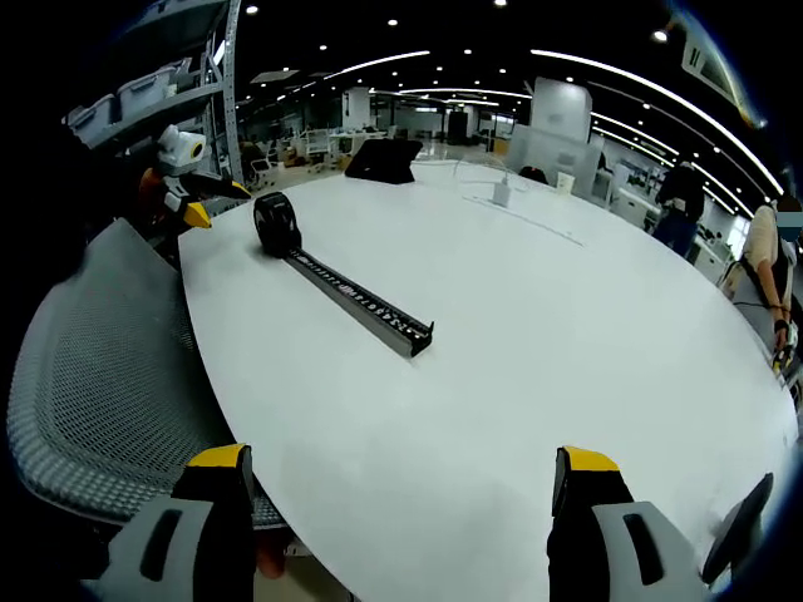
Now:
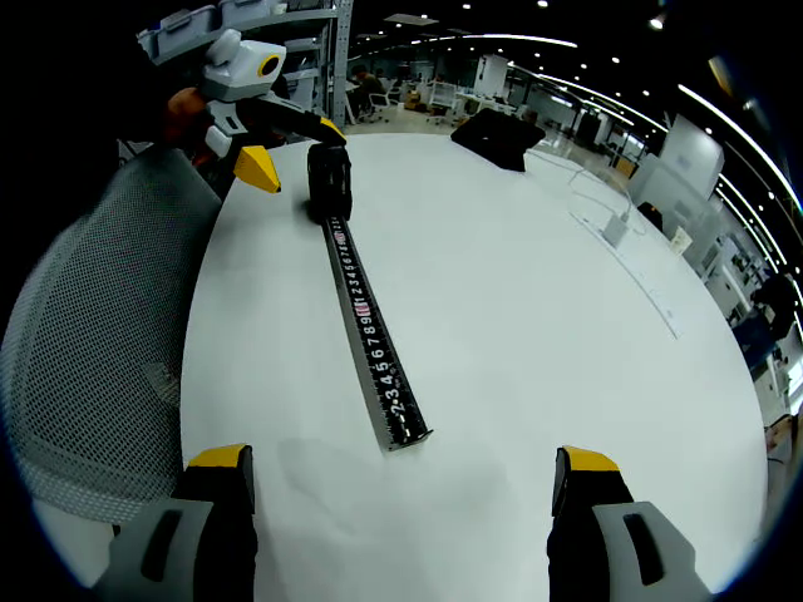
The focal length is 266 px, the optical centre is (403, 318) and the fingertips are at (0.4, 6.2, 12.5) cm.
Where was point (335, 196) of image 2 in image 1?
[287, 233]
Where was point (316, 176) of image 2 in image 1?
[271, 219]
